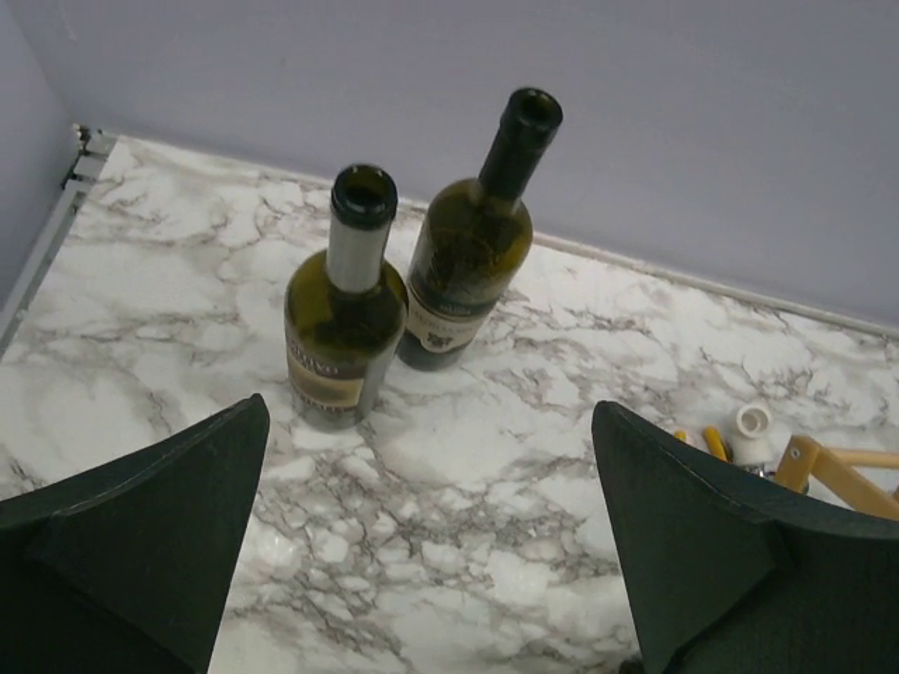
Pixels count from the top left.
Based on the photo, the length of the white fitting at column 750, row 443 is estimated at 5.9 cm.
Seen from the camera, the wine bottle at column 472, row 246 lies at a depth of 35.0 cm.
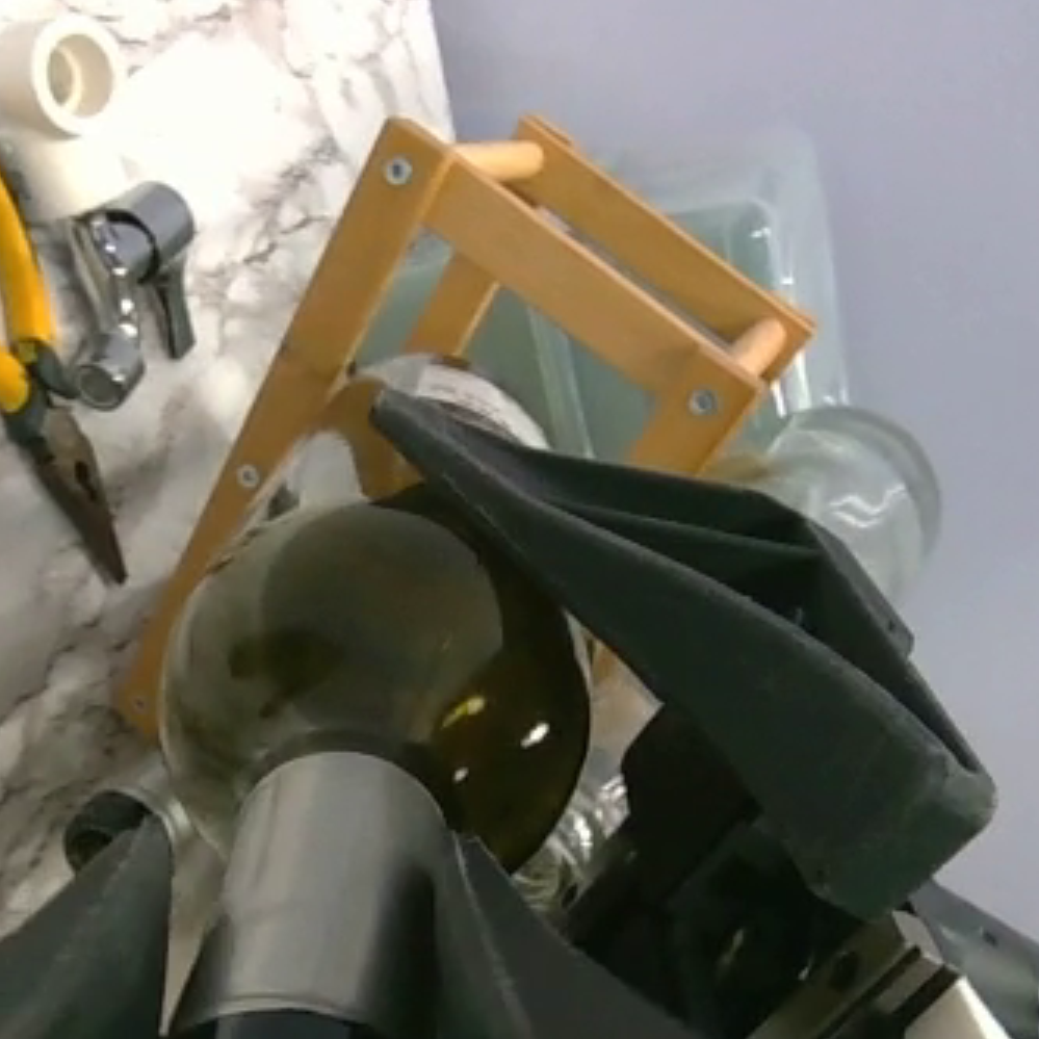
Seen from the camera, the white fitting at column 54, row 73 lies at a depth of 38.7 cm.
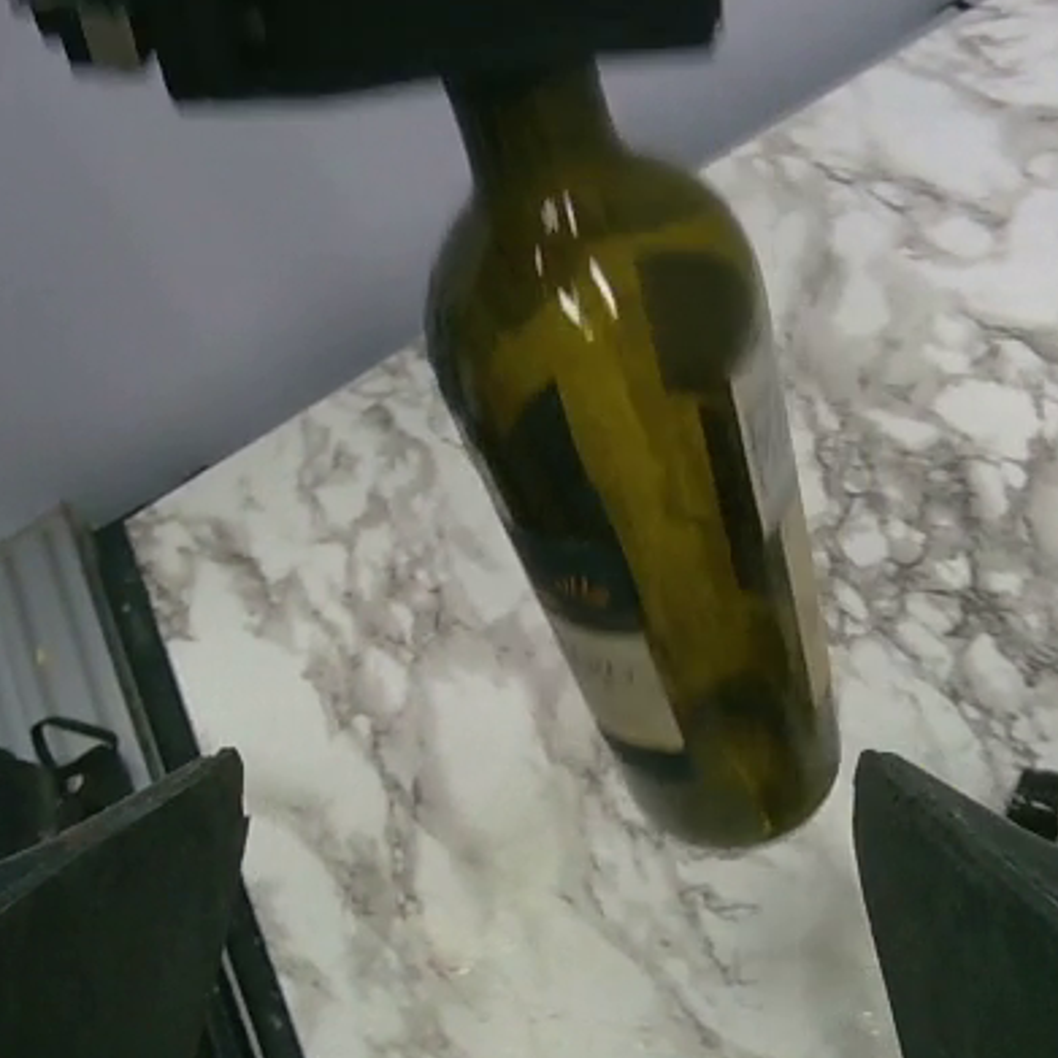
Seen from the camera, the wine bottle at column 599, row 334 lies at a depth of 20.0 cm.
